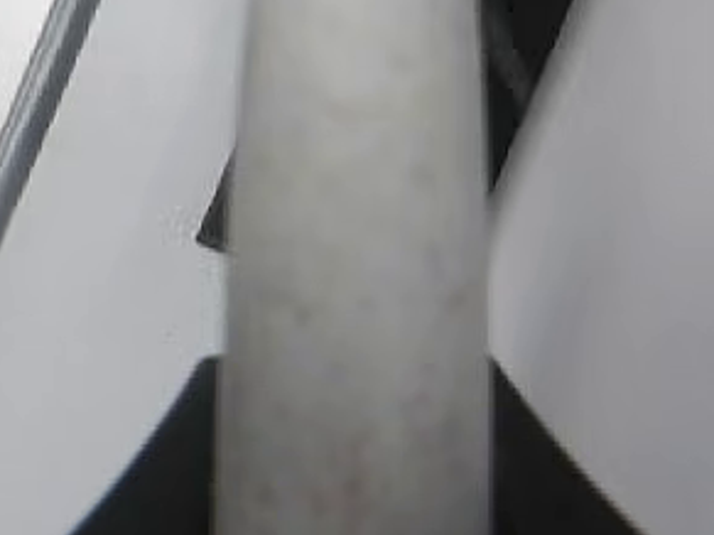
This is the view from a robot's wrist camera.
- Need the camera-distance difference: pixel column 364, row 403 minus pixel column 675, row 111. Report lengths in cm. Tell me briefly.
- Approximately -28.1 cm.
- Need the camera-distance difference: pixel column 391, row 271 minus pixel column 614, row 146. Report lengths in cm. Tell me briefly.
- Approximately -28.2 cm.
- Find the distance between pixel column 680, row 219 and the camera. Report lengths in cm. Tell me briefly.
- It's about 36.8 cm away.
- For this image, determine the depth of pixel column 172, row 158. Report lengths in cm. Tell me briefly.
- Roughly 36.5 cm from the viewpoint.
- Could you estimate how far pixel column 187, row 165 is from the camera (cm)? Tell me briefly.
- Around 36.5 cm.
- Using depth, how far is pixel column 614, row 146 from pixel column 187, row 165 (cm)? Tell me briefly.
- Roughly 13.0 cm.
